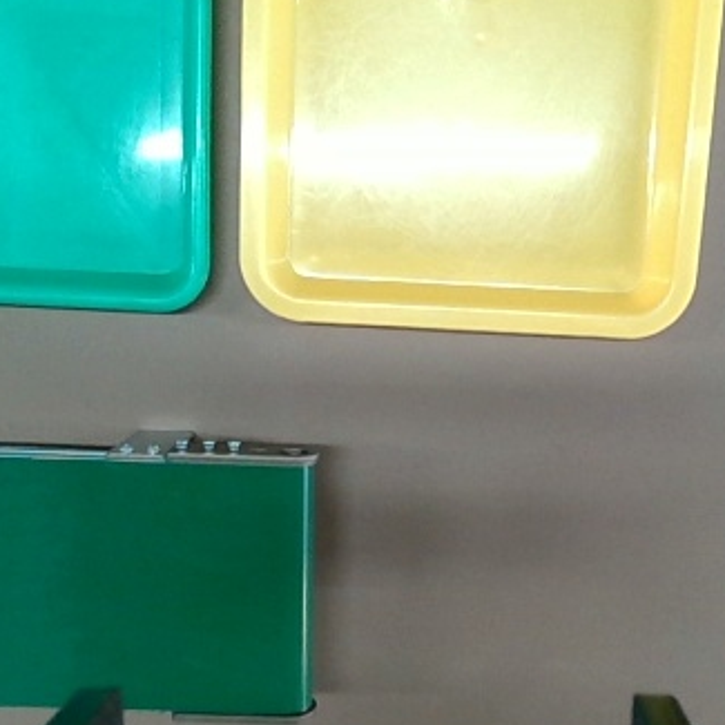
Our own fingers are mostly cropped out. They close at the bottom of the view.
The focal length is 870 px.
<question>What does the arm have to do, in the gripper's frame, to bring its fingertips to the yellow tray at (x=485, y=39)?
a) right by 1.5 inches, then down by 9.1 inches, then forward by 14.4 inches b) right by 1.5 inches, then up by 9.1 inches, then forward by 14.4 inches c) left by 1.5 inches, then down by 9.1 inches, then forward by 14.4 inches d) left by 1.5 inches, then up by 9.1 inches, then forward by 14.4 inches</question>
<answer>b)</answer>
